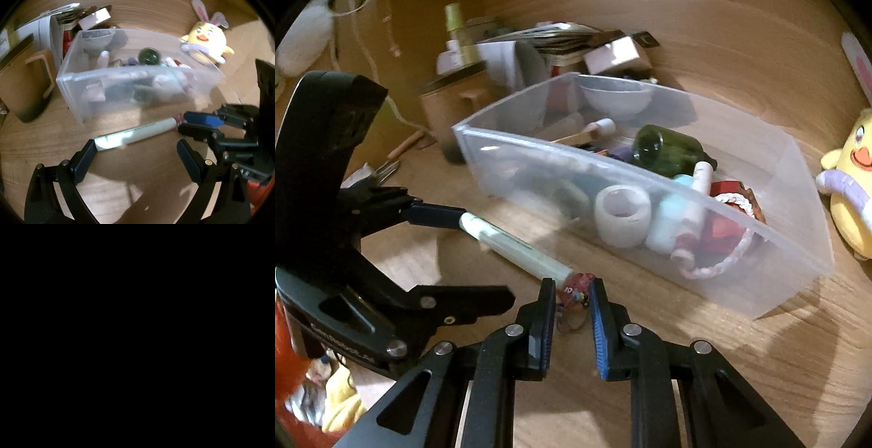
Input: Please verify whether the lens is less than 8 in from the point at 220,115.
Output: yes
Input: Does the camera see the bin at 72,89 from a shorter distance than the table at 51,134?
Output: yes
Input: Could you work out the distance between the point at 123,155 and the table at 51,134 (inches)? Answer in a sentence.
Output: The 3D distance between the point at 123,155 and the table at 51,134 comes to 4.1 in.
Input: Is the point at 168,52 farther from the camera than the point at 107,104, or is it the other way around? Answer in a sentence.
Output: Given the point at 168,52 and the point at 107,104, the farther one from the lens is the point at 168,52.
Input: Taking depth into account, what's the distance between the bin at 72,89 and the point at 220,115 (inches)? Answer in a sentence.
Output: The distance of the bin at 72,89 from the point at 220,115 is about 6.9 in.
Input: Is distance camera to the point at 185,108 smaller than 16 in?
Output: yes
